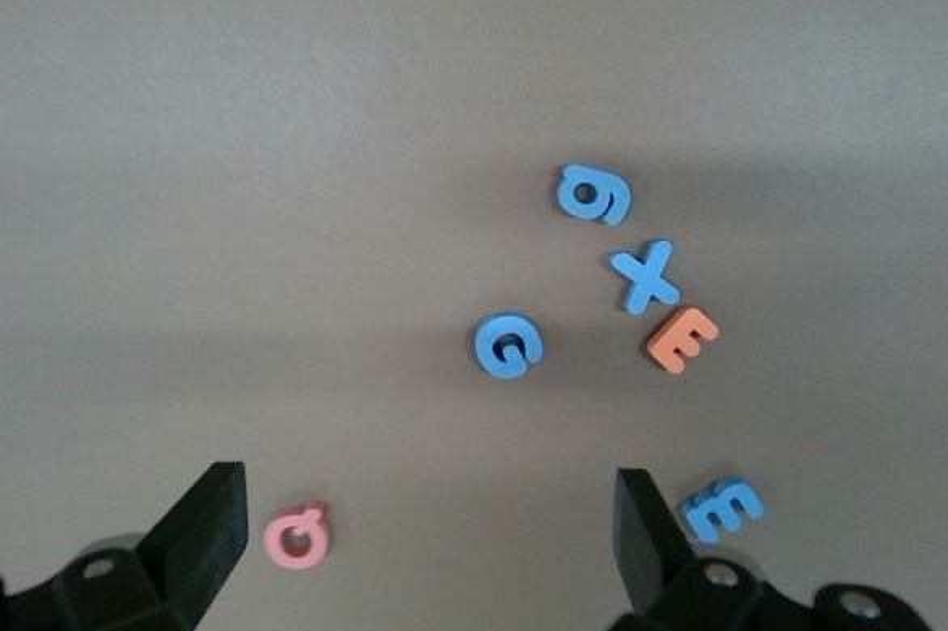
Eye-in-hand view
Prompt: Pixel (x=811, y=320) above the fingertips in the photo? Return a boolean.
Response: true

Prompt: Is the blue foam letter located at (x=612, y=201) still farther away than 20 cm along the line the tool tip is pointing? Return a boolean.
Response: false

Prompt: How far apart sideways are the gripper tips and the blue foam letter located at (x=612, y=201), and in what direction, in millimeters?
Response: right: 77 mm

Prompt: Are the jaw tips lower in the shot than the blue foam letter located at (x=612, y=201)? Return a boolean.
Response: true

